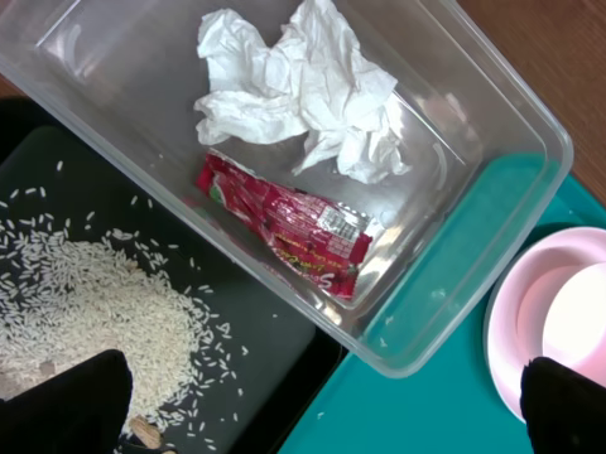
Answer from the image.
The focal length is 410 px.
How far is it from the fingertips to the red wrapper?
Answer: Approximately 21.3 cm
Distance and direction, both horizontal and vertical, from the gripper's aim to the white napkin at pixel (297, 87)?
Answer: 2.0 cm left / 3.8 cm up
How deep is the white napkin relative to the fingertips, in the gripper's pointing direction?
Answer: Approximately 20.5 cm
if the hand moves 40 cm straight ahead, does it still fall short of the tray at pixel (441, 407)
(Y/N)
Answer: N
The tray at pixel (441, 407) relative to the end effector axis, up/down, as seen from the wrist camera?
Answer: 22.6 cm down
